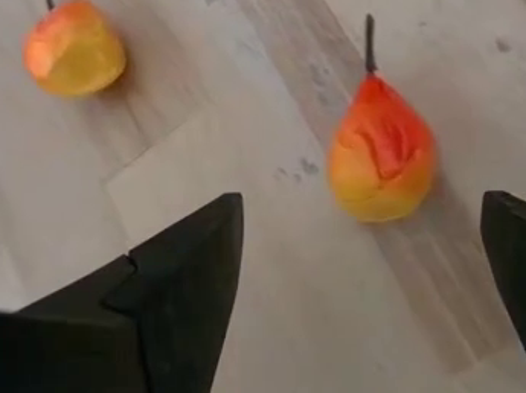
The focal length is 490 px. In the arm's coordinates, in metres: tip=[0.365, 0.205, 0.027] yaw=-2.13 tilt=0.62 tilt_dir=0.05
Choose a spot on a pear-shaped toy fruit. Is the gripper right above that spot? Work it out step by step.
Pear-shaped toy fruit: at (383, 145)
Where the gripper would land: (366, 210)
Gap right in the picture: about 0.004 m
Gap up in the picture: about 0.014 m
Picture right, in the arm's axes = (cos(yaw), sin(yaw)) = (cos(-2.13), sin(-2.13)) = (-0.531, -0.848)
Picture up, in the arm's axes = (-sin(yaw), cos(yaw)) = (0.848, -0.531)
Move = gap right * picture right + gap up * picture up = 0.004 * (-0.531, -0.848) + 0.014 * (0.848, -0.531) = (0.010, -0.011) m
Target = tip + move = (0.365, 0.205) + (0.010, -0.011) = (0.375, 0.194) m
Distance to move = sqrt(0.010^2 + (-0.011)^2) = 0.015 m
Lined up (within 0.02 m)? 0.015 < 0.02, so yes
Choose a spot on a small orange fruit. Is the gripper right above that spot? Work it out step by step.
Small orange fruit: at (72, 49)
Where the gripper would land: (366, 210)
Gap right in the picture: about -0.090 m
Gap up in the picture: about 0.046 m
Picture right, in the arm's axes = (cos(yaw), sin(yaw)) = (cos(-2.13), sin(-2.13)) = (-0.531, -0.848)
Picture up, in the arm's axes = (-sin(yaw), cos(yaw)) = (0.848, -0.531)
Move = gap right * picture right + gap up * picture up = -0.090 * (-0.531, -0.848) + 0.046 * (0.848, -0.531) = (0.087, 0.052) m
Target = tip + move = (0.365, 0.205) + (0.087, 0.052) = (0.452, 0.257) m
Distance to move = sqrt(0.087^2 + 0.052^2) = 0.101 m
Lined up (within 0.02 m)? 0.101 >= 0.02, so no
